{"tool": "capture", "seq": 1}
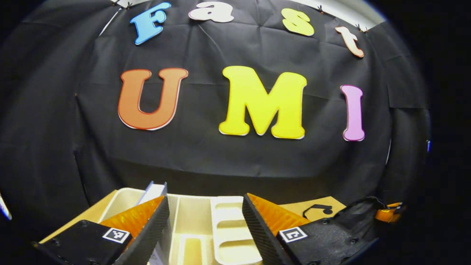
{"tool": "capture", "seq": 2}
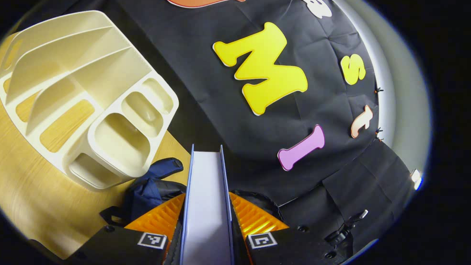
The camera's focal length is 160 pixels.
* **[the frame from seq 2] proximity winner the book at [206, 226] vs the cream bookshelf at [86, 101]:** the book
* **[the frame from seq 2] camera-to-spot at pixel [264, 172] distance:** 0.72 m
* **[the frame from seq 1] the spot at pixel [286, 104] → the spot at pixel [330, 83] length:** 0.26 m
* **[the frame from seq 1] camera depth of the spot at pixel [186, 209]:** 0.32 m
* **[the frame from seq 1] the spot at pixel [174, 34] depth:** 0.49 m
